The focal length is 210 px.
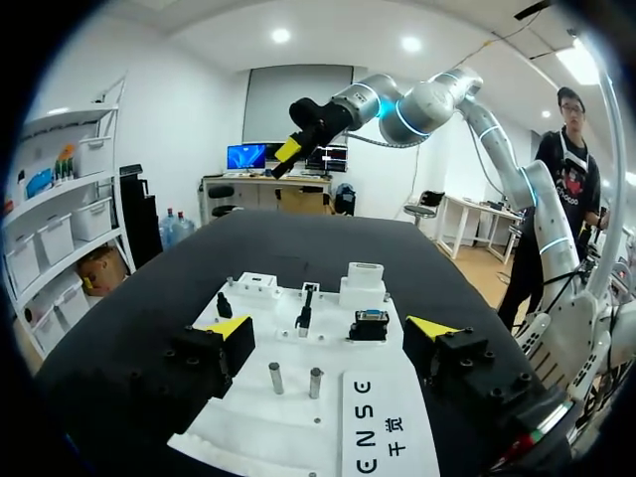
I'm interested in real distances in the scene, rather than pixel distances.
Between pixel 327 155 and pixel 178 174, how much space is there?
189.6 cm

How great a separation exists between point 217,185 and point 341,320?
271.7cm

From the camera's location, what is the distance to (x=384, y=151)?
2.612 meters

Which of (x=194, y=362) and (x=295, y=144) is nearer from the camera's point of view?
(x=194, y=362)

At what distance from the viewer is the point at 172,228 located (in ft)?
4.910

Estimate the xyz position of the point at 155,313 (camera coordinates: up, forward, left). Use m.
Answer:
(-0.098, 0.204, 0.238)

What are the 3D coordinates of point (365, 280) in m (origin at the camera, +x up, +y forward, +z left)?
(-0.049, 0.264, -0.048)

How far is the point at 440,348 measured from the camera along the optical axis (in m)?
0.067

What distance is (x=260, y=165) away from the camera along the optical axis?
2.686 meters

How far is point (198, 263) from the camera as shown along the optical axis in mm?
349

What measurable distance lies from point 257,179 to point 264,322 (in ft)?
7.654

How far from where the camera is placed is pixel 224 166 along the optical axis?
266.5 centimetres

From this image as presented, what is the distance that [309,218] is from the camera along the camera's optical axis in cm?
71.6

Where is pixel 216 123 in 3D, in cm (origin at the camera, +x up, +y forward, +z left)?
(162.6, 222.5, 152.4)

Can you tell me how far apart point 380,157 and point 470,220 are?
5.199ft

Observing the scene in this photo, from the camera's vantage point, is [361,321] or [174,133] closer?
[361,321]

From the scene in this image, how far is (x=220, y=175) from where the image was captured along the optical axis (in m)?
2.428

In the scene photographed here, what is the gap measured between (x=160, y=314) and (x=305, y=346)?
8.10 inches

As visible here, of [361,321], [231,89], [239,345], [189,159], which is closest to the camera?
[239,345]

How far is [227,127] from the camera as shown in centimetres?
247.6

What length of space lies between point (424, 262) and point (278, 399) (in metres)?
0.402

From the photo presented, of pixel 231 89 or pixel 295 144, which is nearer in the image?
pixel 295 144

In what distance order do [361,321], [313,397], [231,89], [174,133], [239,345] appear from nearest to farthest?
[239,345] < [313,397] < [361,321] < [174,133] < [231,89]
